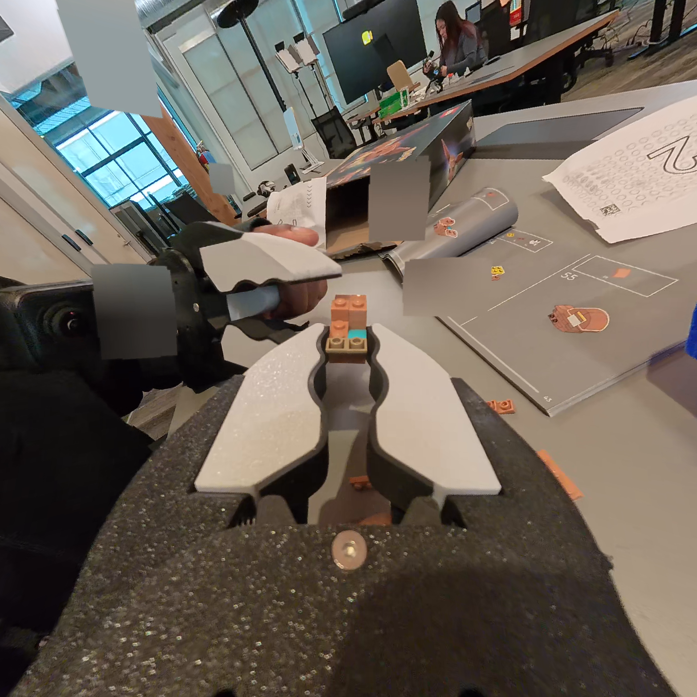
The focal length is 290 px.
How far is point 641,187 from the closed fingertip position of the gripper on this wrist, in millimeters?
300

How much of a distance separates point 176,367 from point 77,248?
129.93 inches

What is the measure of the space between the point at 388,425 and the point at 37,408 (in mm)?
295

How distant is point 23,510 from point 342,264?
1.288 feet

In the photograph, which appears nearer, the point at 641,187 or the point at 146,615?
the point at 146,615

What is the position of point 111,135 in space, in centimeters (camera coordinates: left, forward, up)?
(339.2, 418.1, 304.9)

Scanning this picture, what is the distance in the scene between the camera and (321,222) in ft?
1.537

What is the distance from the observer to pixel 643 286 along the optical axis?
0.625 feet

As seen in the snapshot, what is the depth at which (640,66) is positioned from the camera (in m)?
2.885

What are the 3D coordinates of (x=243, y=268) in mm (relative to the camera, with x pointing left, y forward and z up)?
(56, 156, 43)

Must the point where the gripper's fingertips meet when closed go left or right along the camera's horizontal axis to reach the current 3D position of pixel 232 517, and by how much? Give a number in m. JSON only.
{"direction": "left", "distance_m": 0.023}

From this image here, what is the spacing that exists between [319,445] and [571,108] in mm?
693

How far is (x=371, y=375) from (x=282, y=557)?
0.064 m

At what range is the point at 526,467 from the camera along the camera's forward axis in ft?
0.224

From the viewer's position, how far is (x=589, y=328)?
185 mm

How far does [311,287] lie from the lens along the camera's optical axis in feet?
0.741

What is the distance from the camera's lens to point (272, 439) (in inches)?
2.88

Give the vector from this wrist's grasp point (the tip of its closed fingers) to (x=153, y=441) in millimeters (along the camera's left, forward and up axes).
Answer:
(222, 190, -115)

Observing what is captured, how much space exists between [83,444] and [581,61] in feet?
18.982

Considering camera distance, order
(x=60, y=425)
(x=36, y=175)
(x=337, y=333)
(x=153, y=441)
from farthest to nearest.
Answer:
1. (x=36, y=175)
2. (x=153, y=441)
3. (x=60, y=425)
4. (x=337, y=333)

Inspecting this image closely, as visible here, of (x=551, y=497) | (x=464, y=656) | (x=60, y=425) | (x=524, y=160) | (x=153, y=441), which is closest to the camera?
(x=464, y=656)

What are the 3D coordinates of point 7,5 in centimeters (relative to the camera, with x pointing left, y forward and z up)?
(308.4, 264.4, 310.0)

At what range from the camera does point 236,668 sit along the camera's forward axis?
0.125ft

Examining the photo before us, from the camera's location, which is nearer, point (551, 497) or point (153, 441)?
point (551, 497)

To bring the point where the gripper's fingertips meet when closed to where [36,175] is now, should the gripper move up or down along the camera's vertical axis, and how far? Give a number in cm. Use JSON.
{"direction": "up", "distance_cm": 162.0}

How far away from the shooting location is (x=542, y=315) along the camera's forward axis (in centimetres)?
20.8

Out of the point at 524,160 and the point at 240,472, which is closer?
the point at 240,472
